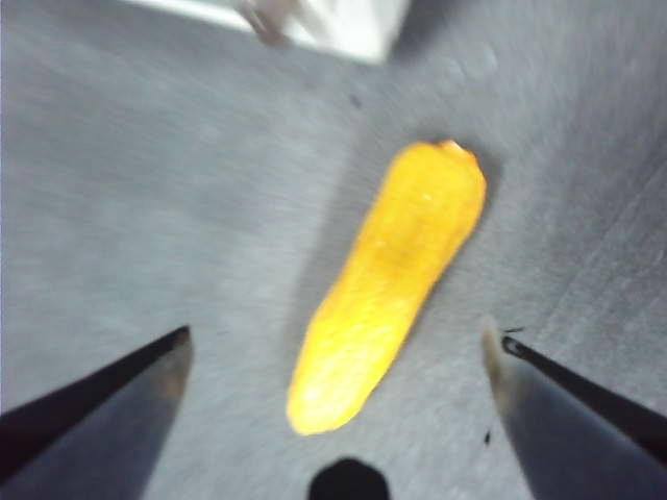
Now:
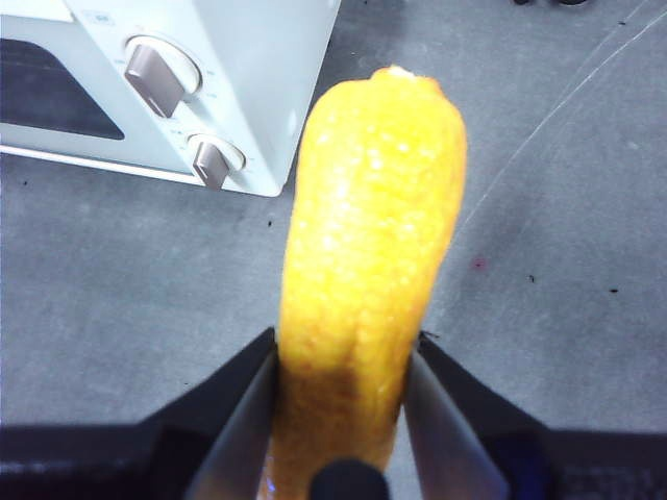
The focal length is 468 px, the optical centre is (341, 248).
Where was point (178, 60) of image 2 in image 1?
out of view
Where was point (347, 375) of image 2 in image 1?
moved
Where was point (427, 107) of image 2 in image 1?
moved
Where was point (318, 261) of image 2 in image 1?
moved
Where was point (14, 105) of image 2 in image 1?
out of view
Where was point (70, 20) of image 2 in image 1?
out of view
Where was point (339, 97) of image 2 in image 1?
moved
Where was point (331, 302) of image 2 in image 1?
moved
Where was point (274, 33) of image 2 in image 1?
out of view
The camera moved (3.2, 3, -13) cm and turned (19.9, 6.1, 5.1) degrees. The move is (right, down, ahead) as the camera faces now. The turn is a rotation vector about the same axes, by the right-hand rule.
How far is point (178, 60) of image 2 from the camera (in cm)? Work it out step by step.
In image 1: out of view, so can't triangulate
Estimated depth ~ 22.1 cm
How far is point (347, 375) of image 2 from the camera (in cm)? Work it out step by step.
In image 1: it moved, so can't triangulate
Estimated depth ~ 10.4 cm
